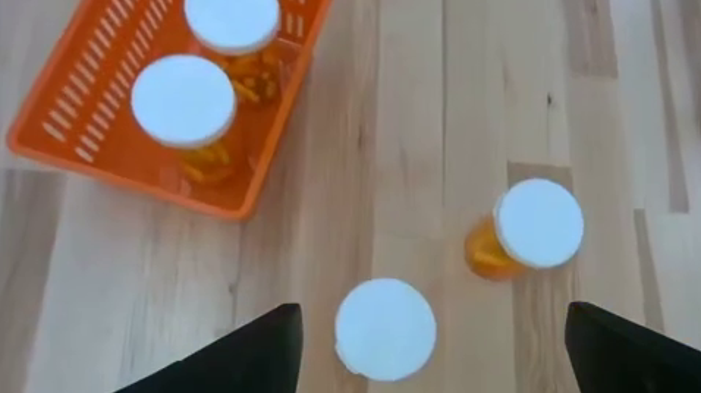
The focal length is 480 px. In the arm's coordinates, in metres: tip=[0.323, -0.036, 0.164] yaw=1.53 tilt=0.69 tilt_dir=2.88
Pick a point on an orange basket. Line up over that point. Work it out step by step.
Orange basket: pixel (71, 113)
Spot straight below the gripper: (379, 360)
Error right in the picture: about -0.155 m
Error up in the picture: about 0.121 m
Picture right, in the arm's axes = (cos(yaw), sin(yaw)) = (cos(1.53), sin(1.53)) = (0.041, 0.999)
Picture up, in the arm's axes = (-sin(yaw), cos(yaw)) = (-0.999, 0.041)
Move = error right * picture right + error up * picture up = -0.155 * (0.041, 0.999) + 0.121 * (-0.999, 0.041) = (-0.127, -0.150) m
Goal = tip + move = (0.323, -0.036) + (-0.127, -0.150) = (0.196, -0.186) m
Distance to move = sqrt((-0.127)^2 + (-0.150)^2) = 0.197 m
Lined up before moving (within 0.02 m)? 0.197 >= 0.02, so no
